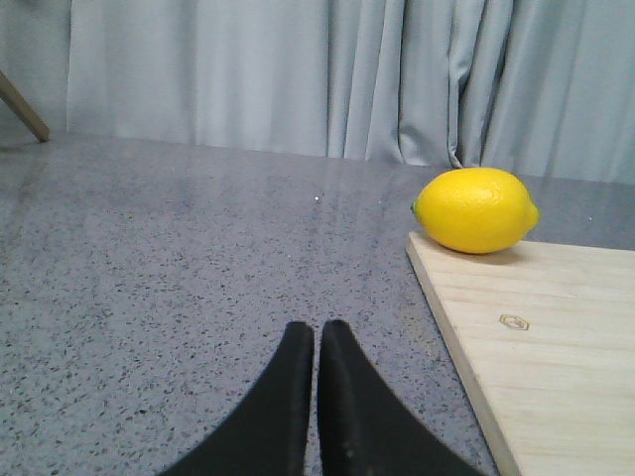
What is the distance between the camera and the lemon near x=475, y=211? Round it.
0.36 metres
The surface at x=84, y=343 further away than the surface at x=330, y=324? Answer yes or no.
yes
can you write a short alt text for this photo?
a yellow lemon sits at the corner of a pale wooden board on a speckled grey surface.
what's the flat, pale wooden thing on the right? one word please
board
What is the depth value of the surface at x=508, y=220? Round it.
0.35 metres
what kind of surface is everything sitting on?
it's a dark grey speckled countertop or table with a light curtain behind it.
